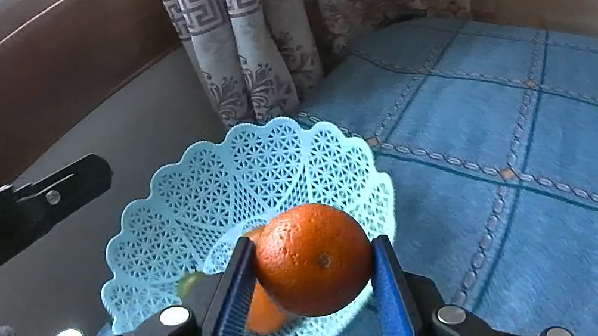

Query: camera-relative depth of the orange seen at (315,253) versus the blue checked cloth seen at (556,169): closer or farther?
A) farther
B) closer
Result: B
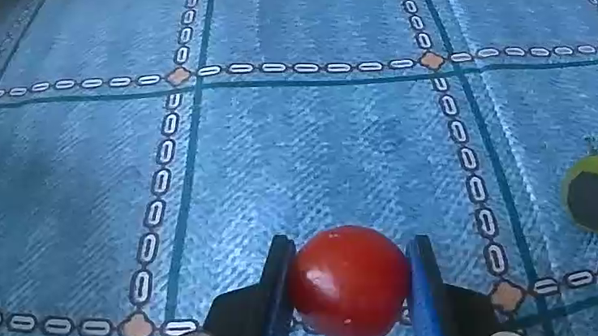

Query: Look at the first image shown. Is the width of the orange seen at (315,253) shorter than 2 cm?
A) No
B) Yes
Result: A
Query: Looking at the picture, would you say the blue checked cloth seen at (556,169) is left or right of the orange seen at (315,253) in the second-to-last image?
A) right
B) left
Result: A
